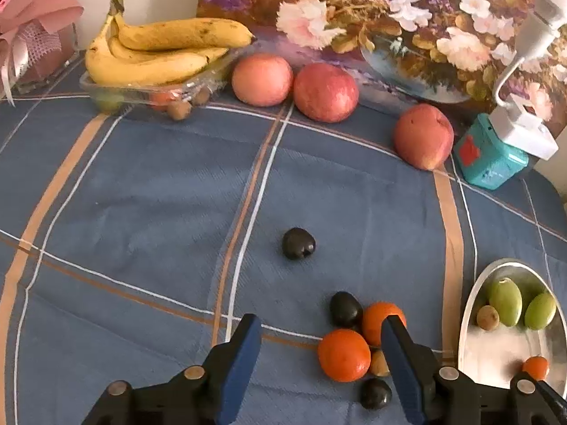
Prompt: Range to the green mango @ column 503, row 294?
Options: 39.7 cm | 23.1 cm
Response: 23.1 cm

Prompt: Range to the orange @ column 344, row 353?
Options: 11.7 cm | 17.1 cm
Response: 17.1 cm

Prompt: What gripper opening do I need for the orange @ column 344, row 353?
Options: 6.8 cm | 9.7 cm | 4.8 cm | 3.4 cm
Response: 3.4 cm

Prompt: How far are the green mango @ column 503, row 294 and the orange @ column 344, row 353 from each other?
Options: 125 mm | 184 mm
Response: 184 mm

